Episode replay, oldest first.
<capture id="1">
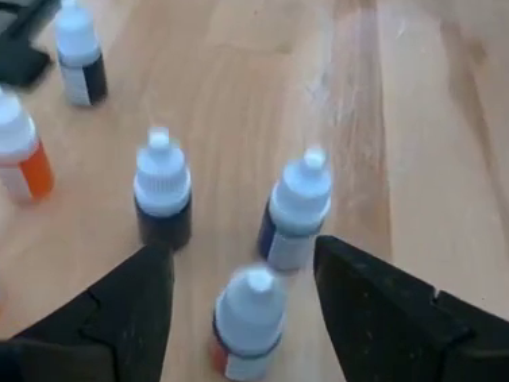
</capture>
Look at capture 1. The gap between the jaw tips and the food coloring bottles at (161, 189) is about 35 mm.
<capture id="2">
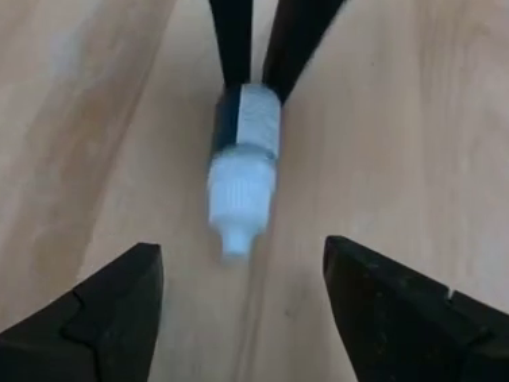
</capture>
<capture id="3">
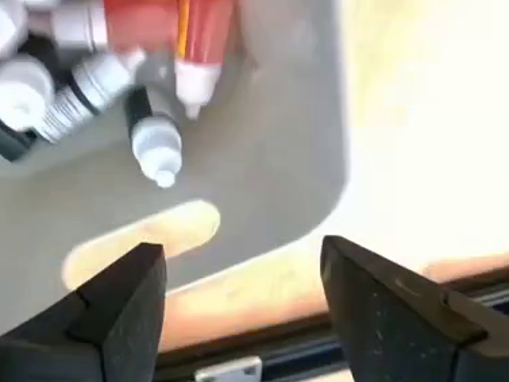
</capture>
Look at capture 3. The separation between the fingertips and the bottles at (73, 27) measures 92 mm.
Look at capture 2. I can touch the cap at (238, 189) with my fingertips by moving 2 mm to the left, 14 mm up and 7 mm forward.
